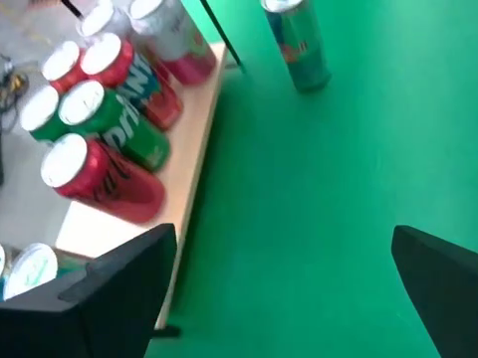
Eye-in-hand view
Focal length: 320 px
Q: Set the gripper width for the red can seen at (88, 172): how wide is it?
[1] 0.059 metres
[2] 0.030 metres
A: 1
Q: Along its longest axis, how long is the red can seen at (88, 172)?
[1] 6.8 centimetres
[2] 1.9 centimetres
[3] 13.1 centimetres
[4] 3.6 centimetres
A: 3
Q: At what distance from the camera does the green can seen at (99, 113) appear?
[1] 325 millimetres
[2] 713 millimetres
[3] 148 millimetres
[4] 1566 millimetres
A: 1
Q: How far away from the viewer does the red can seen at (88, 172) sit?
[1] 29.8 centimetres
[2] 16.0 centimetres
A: 1
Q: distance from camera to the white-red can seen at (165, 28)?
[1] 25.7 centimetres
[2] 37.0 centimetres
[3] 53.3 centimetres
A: 2
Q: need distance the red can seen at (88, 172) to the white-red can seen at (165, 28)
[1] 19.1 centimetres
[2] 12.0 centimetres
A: 1
